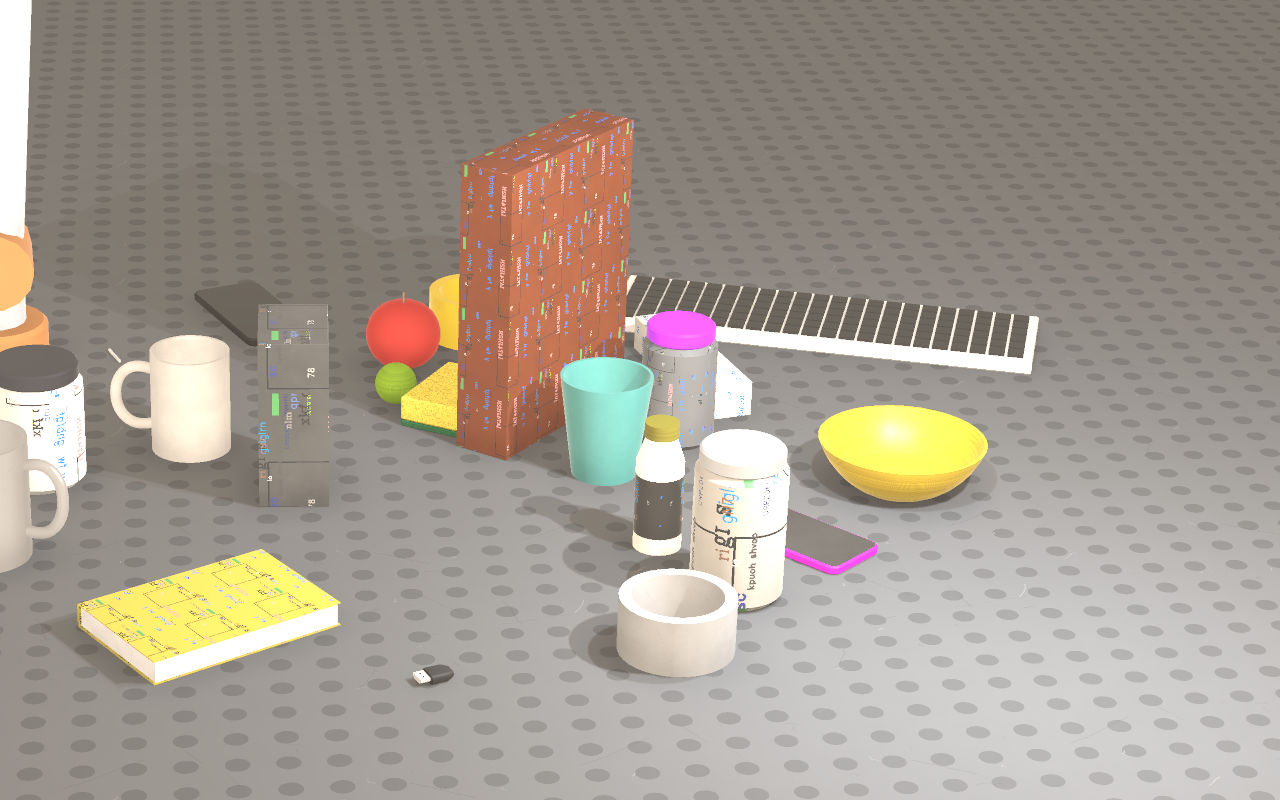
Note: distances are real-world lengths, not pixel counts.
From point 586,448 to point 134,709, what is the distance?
55.2 cm

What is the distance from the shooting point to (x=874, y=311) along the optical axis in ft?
9.951

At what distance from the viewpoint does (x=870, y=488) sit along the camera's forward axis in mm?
2626

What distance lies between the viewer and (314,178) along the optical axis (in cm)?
339.3

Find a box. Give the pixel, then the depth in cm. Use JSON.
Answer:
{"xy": [539, 274], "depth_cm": 266.9}

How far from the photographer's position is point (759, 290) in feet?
10.116

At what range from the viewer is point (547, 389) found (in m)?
2.732

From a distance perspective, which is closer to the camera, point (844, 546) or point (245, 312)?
point (844, 546)

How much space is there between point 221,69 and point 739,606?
1585 mm

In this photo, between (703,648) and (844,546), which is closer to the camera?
(703,648)

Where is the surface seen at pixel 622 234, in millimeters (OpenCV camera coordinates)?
(-17, -157, 2783)

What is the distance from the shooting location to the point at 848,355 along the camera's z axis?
296.4 cm

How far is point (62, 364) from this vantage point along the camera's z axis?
257.5 centimetres

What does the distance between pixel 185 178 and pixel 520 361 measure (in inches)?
33.13

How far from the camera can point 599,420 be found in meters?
2.622

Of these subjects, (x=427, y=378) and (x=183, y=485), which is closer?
(x=183, y=485)

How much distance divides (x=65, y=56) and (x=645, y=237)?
957 millimetres

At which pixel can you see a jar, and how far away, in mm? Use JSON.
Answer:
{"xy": [741, 513], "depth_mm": 2400}

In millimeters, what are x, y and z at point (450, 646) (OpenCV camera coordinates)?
(-153, 199, 2366)
